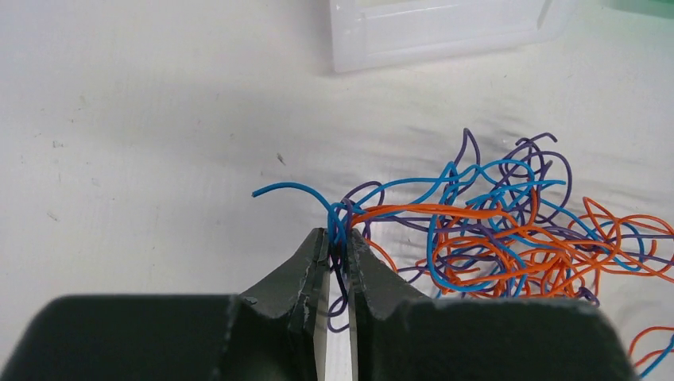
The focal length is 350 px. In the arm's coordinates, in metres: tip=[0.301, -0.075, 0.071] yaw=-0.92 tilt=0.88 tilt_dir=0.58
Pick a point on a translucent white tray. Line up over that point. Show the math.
Translucent white tray: pixel (389, 32)
Going straight down, the gripper lands at: (329, 225)
Gap right in the picture ~ 0.026 m
Gap up in the picture ~ 0.096 m
Picture right, in the arm's axes = (cos(yaw), sin(yaw)) = (cos(-0.92), sin(-0.92)) = (0.606, -0.796)
Picture up, in the arm's axes = (-sin(yaw), cos(yaw)) = (0.796, 0.606)
Move = gap right * picture right + gap up * picture up = 0.026 * (0.606, -0.796) + 0.096 * (0.796, 0.606) = (0.092, 0.037) m
Goal = tip + move = (0.301, -0.075) + (0.092, 0.037) = (0.393, -0.038) m
Distance to move = sqrt(0.092**2 + 0.037**2) = 0.099 m
Already lined up (within 0.02 m)? 0.099 >= 0.02, so no
